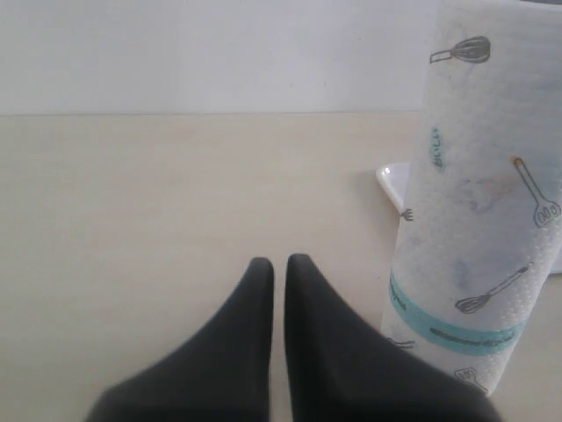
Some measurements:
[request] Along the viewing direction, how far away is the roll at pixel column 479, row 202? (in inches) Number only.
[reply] 7.8
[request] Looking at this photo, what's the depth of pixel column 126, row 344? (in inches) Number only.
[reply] 12.4
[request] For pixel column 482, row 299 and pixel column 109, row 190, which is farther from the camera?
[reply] pixel column 109, row 190
